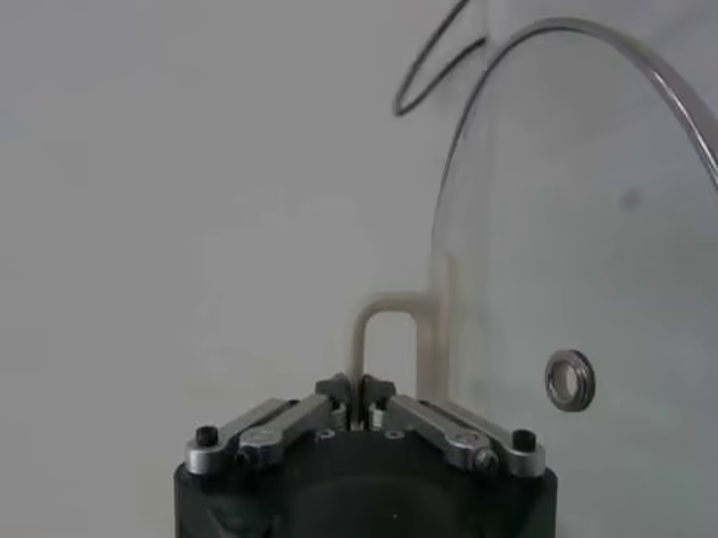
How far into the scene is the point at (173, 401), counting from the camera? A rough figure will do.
About 55 cm.

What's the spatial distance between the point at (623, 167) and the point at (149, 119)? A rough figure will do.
48 cm

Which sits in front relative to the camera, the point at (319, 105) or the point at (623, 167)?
Going with the point at (623, 167).

